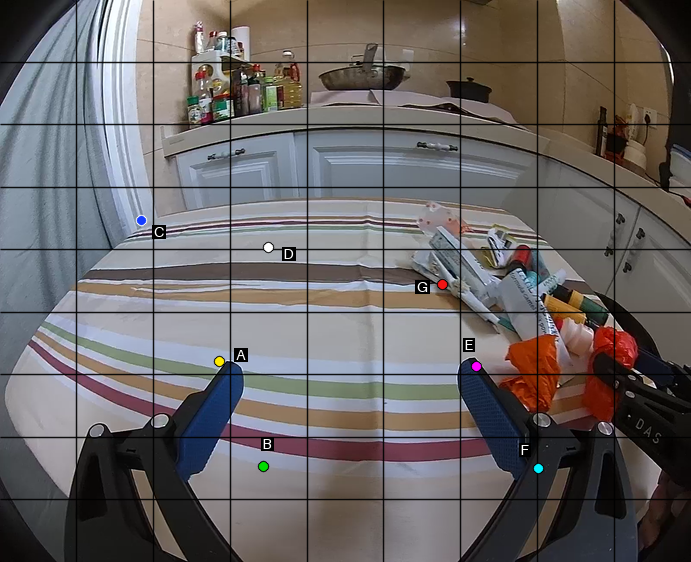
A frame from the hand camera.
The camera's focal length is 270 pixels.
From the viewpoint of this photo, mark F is 4.4 cm away.
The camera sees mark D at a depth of 30.8 cm.
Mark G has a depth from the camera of 23.4 cm.
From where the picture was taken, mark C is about 53.7 cm away.
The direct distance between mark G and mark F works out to 20.0 cm.
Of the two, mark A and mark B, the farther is mark A.
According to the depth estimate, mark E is 9.9 cm from the camera.
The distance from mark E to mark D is 27.0 cm.
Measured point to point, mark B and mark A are 8.6 cm apart.
